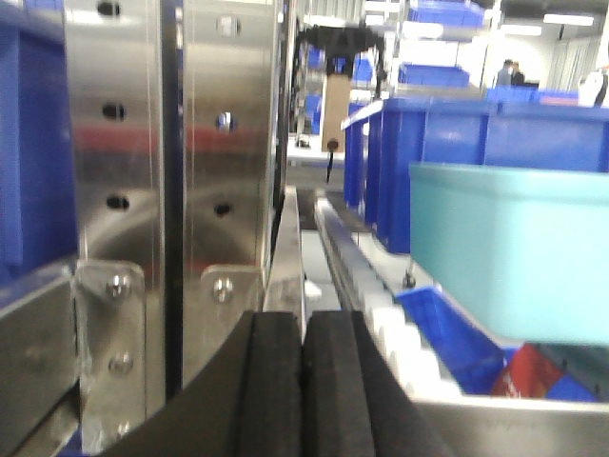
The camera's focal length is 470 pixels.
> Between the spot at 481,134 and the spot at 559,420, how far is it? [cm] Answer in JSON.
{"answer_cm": 35.4}
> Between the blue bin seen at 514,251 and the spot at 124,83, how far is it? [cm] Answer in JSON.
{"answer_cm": 25.8}
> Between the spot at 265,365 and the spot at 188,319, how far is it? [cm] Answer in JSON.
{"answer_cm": 21.2}
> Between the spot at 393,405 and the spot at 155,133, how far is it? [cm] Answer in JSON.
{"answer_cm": 21.0}
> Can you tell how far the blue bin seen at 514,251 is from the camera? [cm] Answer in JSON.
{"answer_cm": 30.8}
